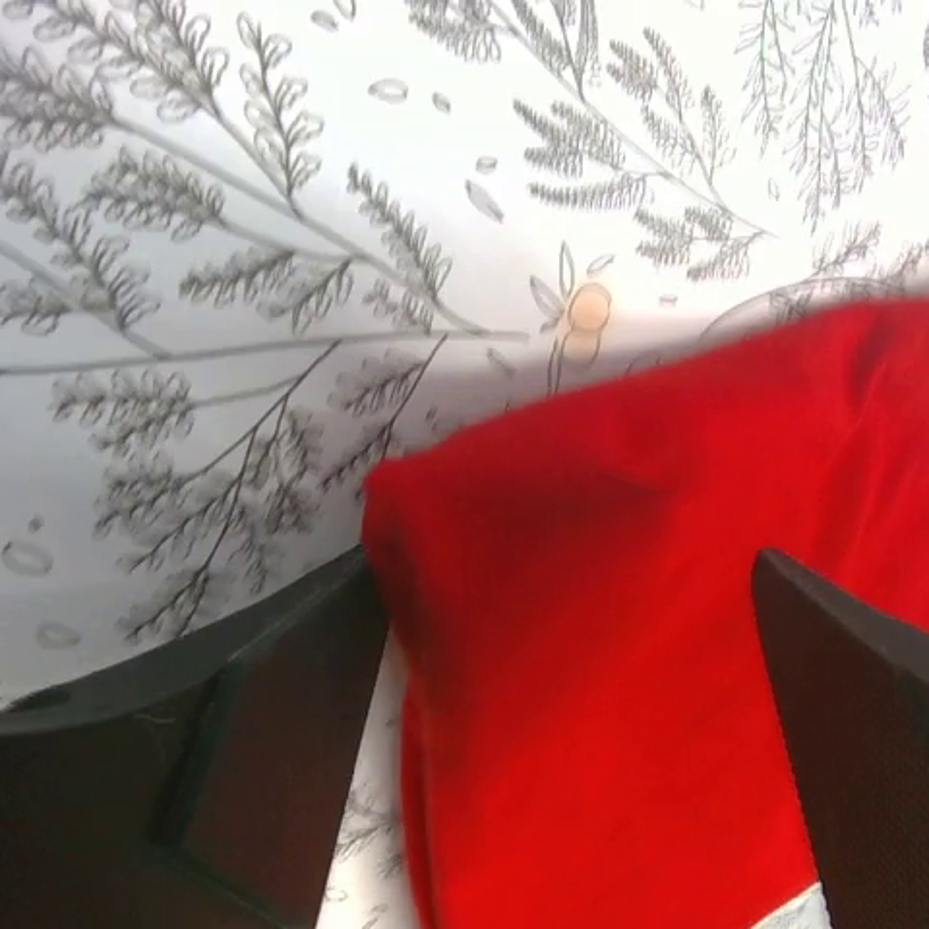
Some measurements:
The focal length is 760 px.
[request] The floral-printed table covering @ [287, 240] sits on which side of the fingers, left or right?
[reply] Left.
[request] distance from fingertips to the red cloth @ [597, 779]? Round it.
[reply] 7 centimeters.
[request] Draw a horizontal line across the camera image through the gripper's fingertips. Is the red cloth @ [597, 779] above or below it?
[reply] Below.
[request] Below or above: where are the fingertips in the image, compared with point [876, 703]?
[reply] Above.
